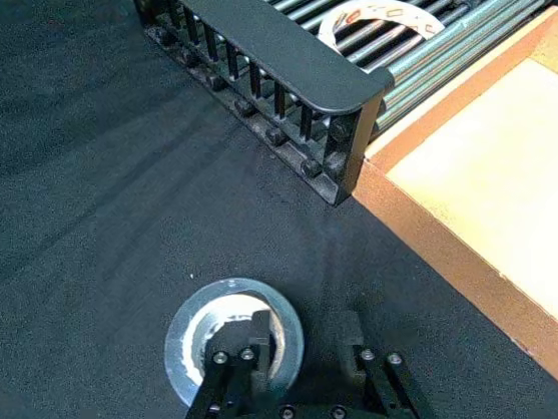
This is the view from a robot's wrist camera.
Give the depth of point 397,221 relative to the camera.
A. 0.211 meters
B. 0.108 meters
A.
Point 483,417 and point 187,86: which of them is farther from the lens?
A. point 483,417
B. point 187,86
B.
Is point 153,12 less than 0.1 meters away from where the picture was taken?
A. Yes
B. No
B.
Find the distance between point 287,153 and the camera.
A. 0.468 meters
B. 0.244 meters
C. 0.899 meters
B.
Which one is more in the foreground, point 420,383 or point 290,181?
A. point 420,383
B. point 290,181
A.
Estimate, in the real 3D scene, the distance from point 287,153 to point 483,417.
A. 0.078 meters
B. 0.170 meters
B.
distance point 397,221 and point 420,383
A. 0.023 meters
B. 0.043 meters
C. 0.080 meters
C.
